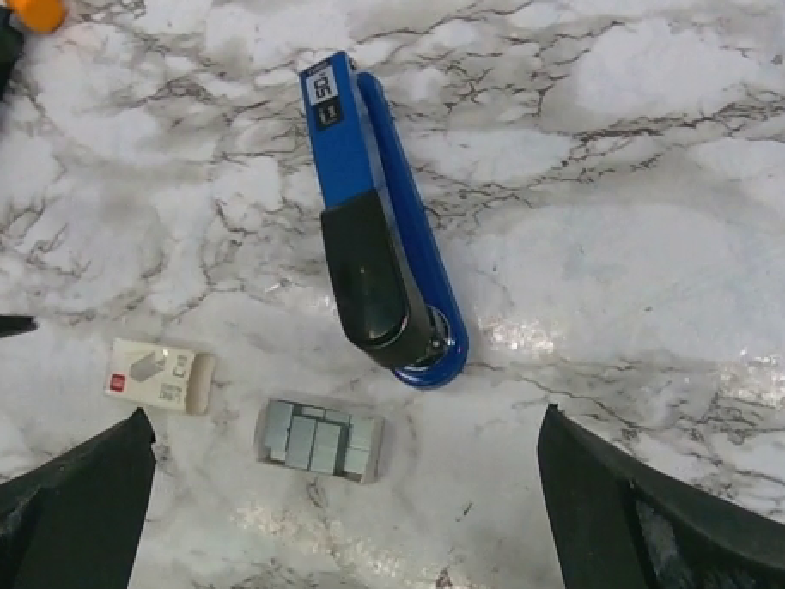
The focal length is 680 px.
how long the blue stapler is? About 15.0 cm.
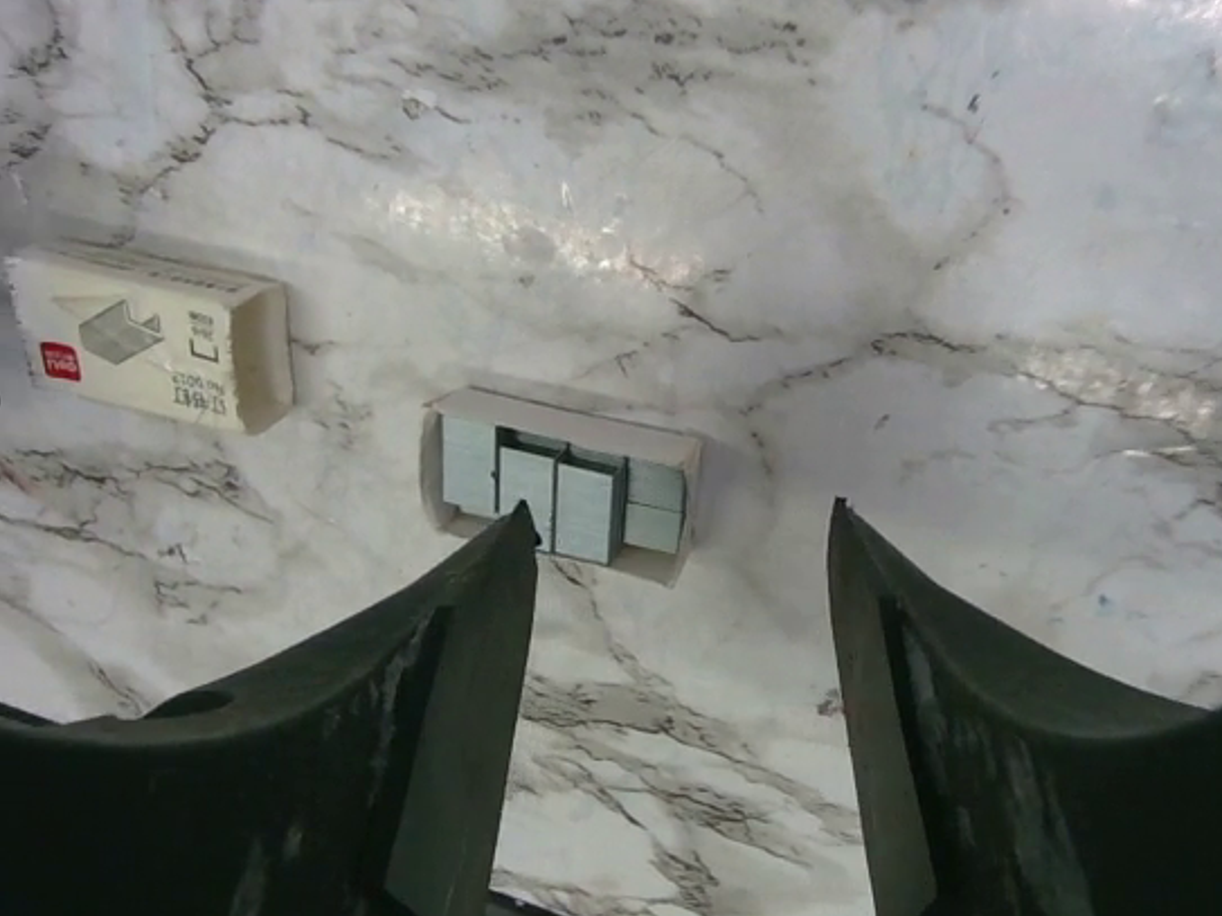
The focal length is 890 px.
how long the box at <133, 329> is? About 5.8 cm.
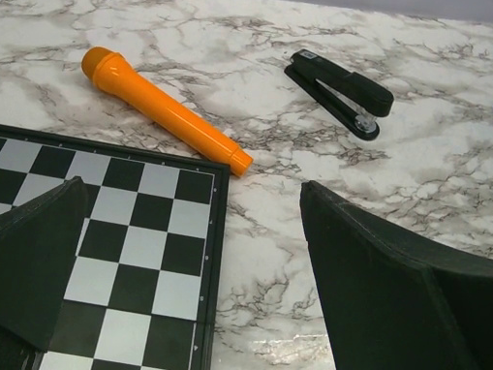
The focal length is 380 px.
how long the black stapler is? About 13.9 cm.
